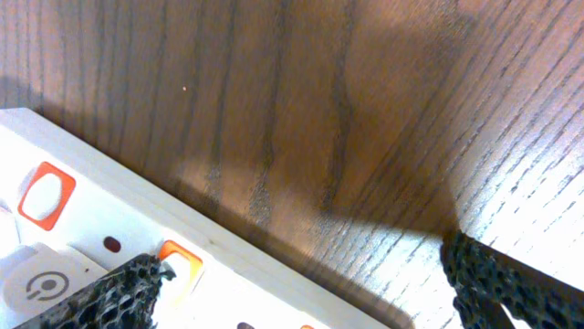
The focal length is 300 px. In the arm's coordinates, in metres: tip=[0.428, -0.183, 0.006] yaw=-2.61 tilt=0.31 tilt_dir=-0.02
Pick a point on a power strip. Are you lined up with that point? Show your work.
Power strip: at (112, 219)
Spot straight below the gripper: (301, 243)
Gap right in the picture ≈ -0.064 m
Gap up in the picture ≈ 0.011 m
Picture right, in the arm's axes = (cos(yaw), sin(yaw)) = (cos(-2.61), sin(-2.61)) = (-0.862, -0.507)
Picture up, in the arm's axes = (-sin(yaw), cos(yaw)) = (0.507, -0.862)
Move = gap right × picture right + gap up × picture up = -0.064 × (-0.862, -0.507) + 0.011 × (0.507, -0.862) = (0.061, 0.023) m
Goal = tip + move = (0.428, -0.183) + (0.061, 0.023) = (0.489, -0.160) m
Distance to move = √(0.061² + 0.023²) = 0.065 m
Lined up (within 0.02 m)? 0.065 ≥ 0.02, so no
